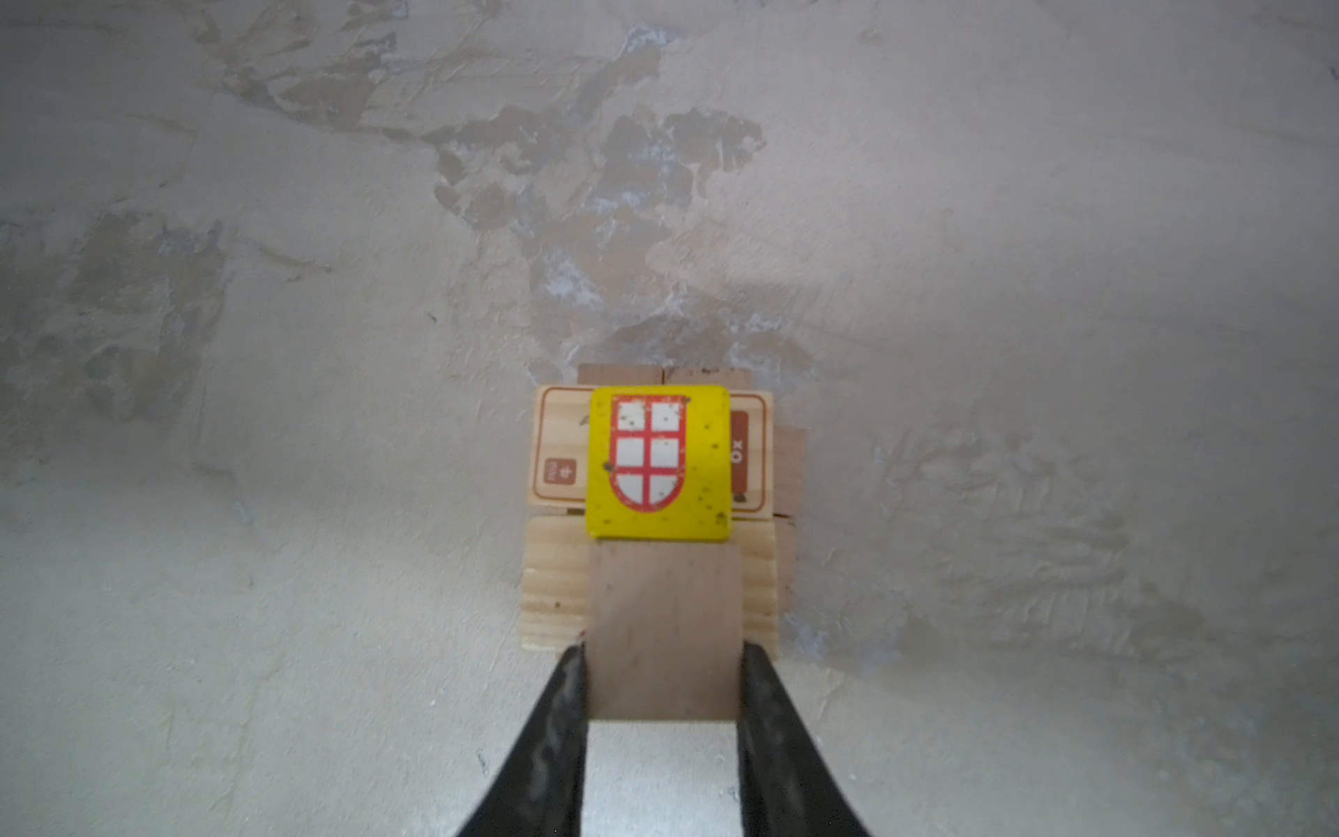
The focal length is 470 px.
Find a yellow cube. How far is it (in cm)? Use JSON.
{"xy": [657, 483], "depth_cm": 9.4}
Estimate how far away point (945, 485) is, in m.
0.148
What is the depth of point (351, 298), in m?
0.181
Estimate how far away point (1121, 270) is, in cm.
15.6
